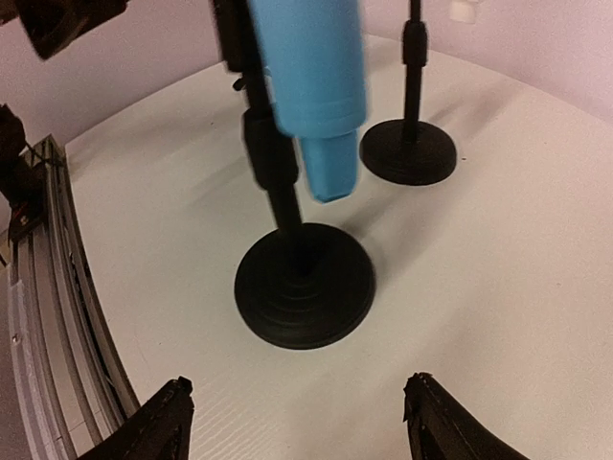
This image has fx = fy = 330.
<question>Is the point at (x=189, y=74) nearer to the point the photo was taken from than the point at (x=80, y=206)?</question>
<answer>No</answer>
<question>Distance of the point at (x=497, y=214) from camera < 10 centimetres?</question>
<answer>No</answer>
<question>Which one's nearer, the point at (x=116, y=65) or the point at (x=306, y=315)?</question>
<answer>The point at (x=306, y=315)</answer>
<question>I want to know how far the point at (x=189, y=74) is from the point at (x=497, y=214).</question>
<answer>66.6 centimetres</answer>
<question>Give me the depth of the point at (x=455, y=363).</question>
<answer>19.6 centimetres</answer>
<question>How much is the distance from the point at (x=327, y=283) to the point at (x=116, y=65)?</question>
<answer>61.6 centimetres</answer>
